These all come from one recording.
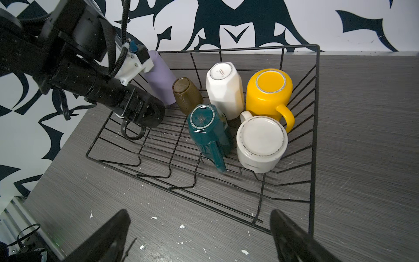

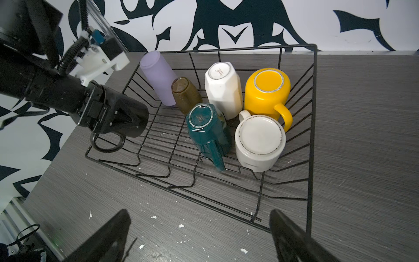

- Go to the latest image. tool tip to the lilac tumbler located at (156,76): 36.1 cm
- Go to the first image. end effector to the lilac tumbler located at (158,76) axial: 34.1 cm
